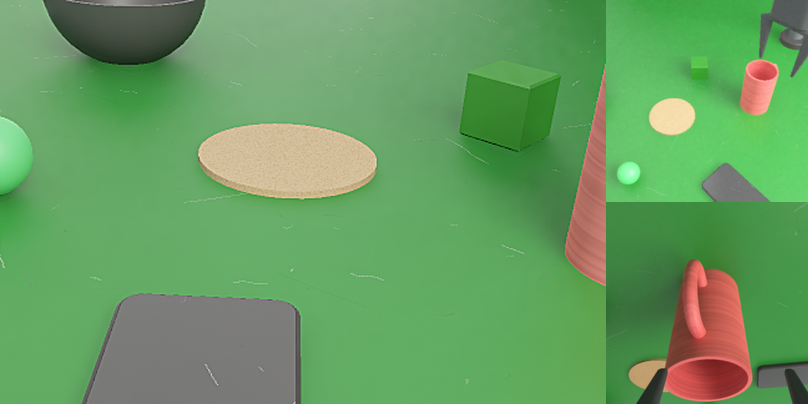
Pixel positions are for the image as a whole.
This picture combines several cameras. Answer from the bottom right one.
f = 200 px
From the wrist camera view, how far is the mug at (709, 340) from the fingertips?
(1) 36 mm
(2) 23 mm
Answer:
2
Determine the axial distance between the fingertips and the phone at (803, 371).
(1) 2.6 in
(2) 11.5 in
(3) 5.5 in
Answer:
3
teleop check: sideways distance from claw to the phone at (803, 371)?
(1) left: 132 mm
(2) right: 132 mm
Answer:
2
